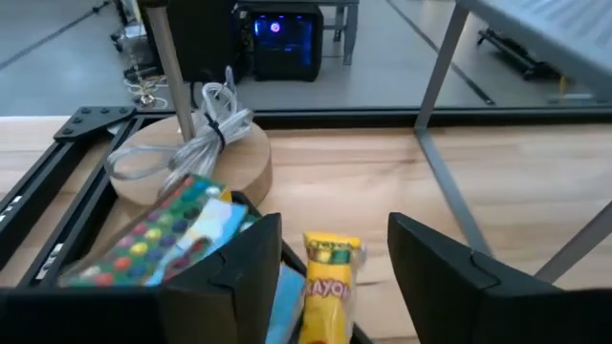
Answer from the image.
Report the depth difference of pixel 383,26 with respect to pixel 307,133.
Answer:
About 3.134 m.
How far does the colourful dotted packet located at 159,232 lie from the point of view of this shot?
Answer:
About 0.130 m.
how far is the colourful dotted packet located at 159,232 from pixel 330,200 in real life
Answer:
About 0.178 m.
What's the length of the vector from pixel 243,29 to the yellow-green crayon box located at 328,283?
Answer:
About 2.359 m.
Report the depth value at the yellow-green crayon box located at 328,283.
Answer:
About 0.133 m.
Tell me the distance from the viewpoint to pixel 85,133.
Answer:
About 0.316 m.
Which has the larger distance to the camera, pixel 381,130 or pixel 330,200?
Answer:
Pixel 381,130.
